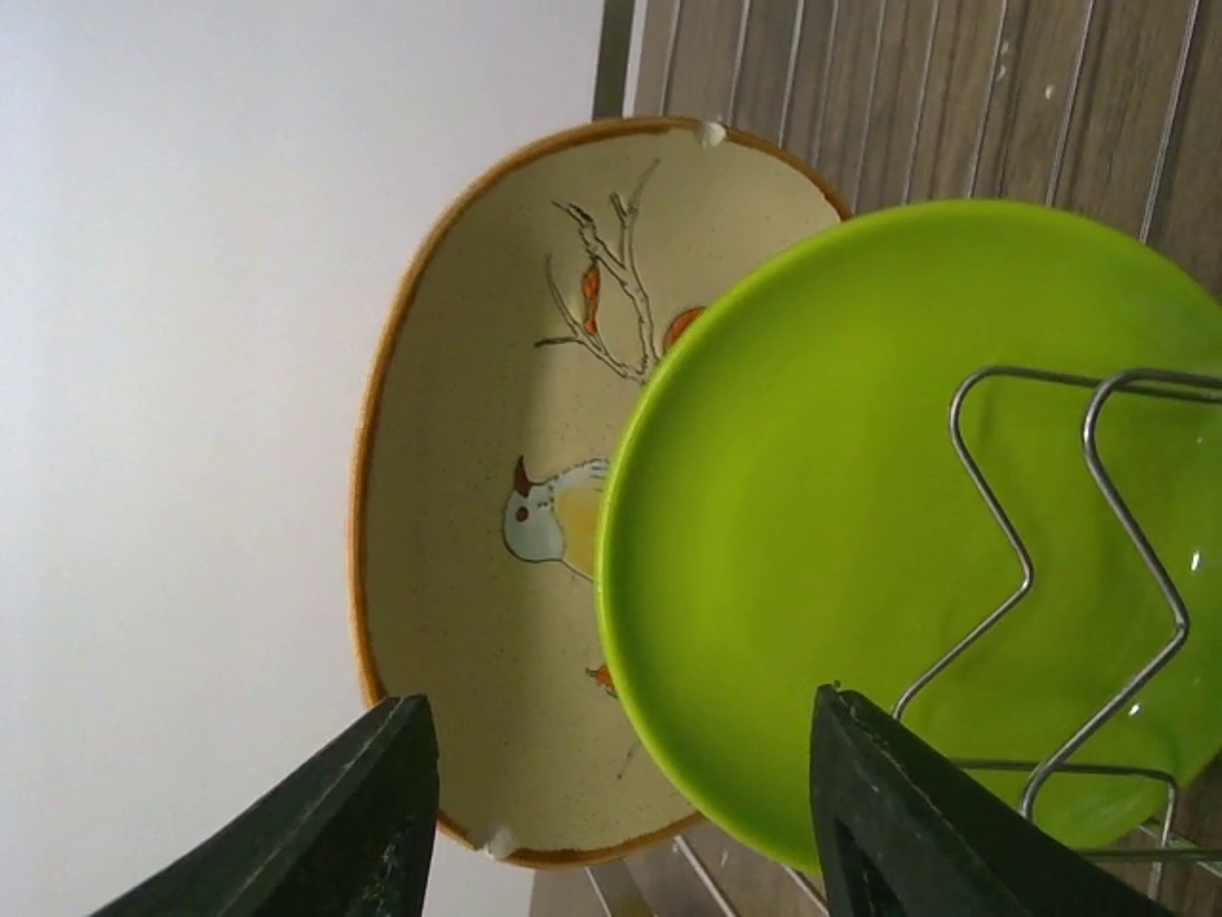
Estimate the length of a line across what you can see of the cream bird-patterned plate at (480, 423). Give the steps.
True span ≈ 17.6 cm
Opposite edges: (470, 846), (653, 118)
Span in pixels = √((653 - 470)² + (846 - 118)²) = 751 px
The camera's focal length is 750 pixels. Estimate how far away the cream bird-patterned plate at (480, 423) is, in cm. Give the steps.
Distance from the camera = focal length × true span / span in pixels = 750 × 17.6 / 751 = 17.6 cm
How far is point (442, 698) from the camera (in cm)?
17.2
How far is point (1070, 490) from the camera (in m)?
0.163
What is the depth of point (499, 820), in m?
0.181
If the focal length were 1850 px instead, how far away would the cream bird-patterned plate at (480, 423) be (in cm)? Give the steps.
Distance from the camera = focal length × true span / span in pixels = 1850 × 17.6 / 751 = 43.4 cm
